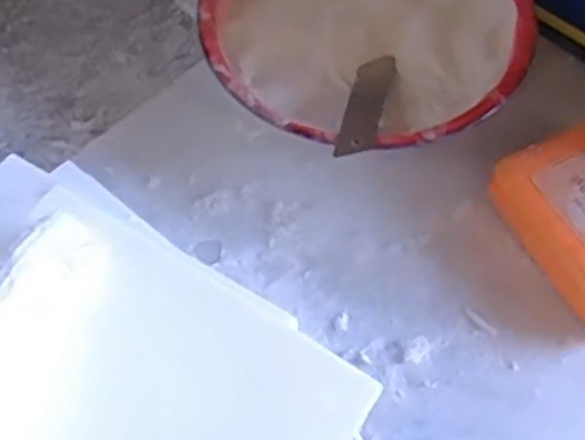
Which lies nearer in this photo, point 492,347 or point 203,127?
point 492,347

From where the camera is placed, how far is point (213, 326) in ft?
1.023

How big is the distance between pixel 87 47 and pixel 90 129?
63mm

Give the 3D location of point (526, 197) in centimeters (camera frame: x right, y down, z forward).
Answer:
(11.2, -1.1, 39.3)

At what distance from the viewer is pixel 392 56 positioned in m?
0.433

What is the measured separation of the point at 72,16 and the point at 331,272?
0.776 ft

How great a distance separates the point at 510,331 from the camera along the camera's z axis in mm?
386

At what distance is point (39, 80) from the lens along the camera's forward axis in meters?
0.481

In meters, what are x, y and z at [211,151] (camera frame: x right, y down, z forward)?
(-0.042, -0.036, 0.437)

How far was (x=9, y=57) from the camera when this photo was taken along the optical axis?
0.491 meters

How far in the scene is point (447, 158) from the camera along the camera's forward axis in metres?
0.438

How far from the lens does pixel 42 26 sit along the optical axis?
19.86 inches

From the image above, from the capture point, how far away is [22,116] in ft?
1.535

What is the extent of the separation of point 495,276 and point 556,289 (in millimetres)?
30

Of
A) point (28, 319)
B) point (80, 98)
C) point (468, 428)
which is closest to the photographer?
point (28, 319)

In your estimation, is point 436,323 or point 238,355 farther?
point 436,323

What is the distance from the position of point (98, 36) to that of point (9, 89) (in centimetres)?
6.0

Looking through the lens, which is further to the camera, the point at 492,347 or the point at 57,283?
the point at 492,347

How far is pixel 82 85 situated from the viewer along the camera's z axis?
478 millimetres

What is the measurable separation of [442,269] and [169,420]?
0.166 m

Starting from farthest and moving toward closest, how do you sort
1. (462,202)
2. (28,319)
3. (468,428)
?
(462,202), (468,428), (28,319)

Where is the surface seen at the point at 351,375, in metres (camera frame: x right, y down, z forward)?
(0.023, 0.059, 0.318)
